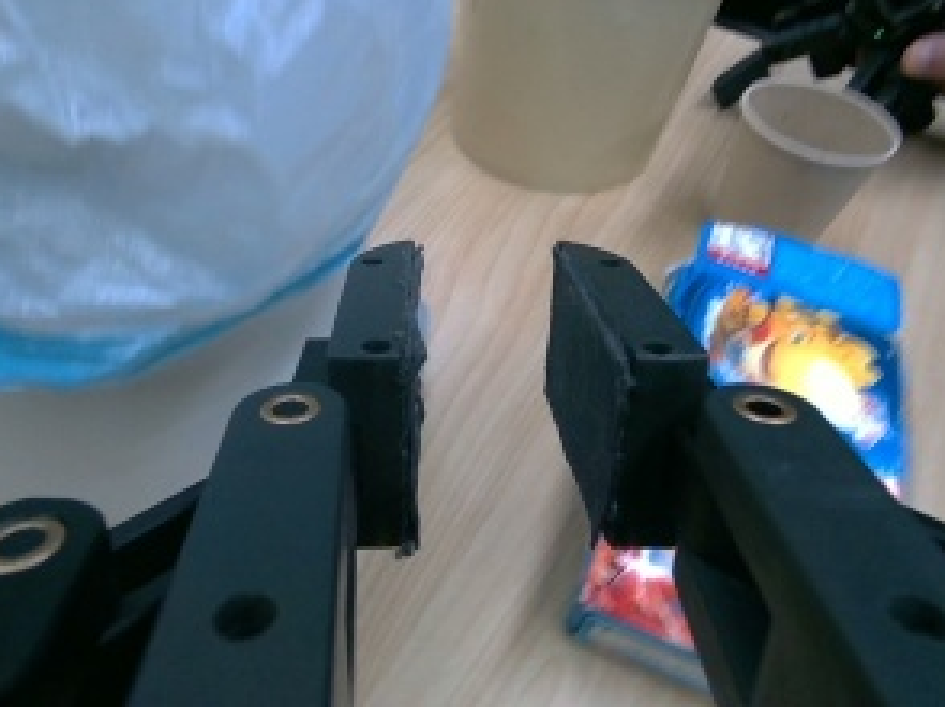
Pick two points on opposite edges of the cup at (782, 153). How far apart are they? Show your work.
Real size ≈ 6.5 cm
Edge pixels: (731, 140), (868, 175)
Size in the image = √((868 - 731)² + (175 - 140)²) = 141 px
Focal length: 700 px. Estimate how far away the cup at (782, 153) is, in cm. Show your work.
Depth = focal length × real size / size in the image = 700 × 6.5 / 141 = 32.3 cm
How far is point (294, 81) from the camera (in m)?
0.132
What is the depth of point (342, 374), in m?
0.084
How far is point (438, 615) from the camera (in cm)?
24.7
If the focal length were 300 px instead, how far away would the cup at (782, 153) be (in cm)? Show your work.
Depth = focal length × real size / size in the image = 300 × 6.5 / 141 = 13.8 cm
